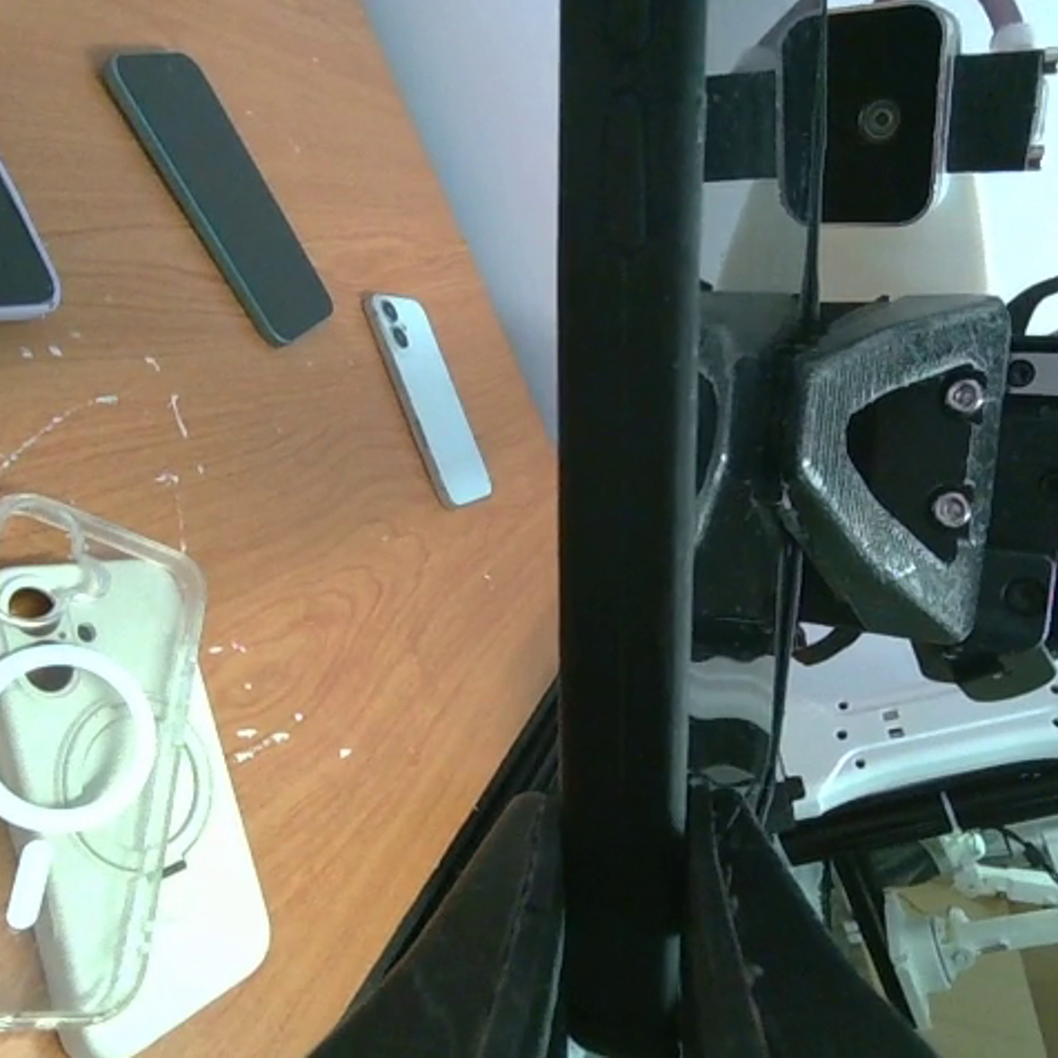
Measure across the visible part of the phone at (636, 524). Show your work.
Real span ≈ 1.2 cm
Edge pixels: (561, 524), (692, 524)
Span in the image = 692 − 561 = 131 px
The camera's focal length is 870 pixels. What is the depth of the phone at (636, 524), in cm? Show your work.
Distance = focal length × real span ÷ span in the image = 870 × 1.2 ÷ 131 = 8.0 cm
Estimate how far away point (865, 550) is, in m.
0.132
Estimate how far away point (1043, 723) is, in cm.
47.1
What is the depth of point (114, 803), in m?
0.261
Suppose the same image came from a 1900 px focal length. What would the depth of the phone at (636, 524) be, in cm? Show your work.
Distance = focal length × real span ÷ span in the image = 1900 × 1.2 ÷ 131 = 17.4 cm
